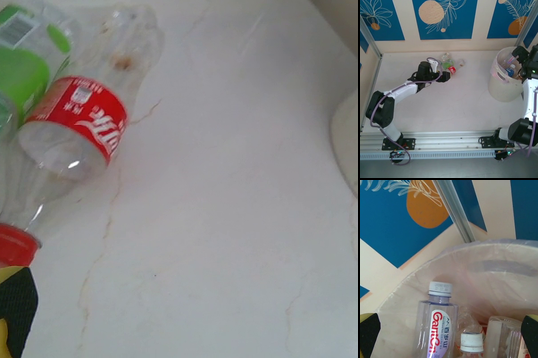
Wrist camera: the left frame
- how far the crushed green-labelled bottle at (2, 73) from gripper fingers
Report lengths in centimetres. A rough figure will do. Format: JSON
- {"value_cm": 20}
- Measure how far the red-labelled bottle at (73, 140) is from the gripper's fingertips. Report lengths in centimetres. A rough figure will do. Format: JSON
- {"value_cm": 15}
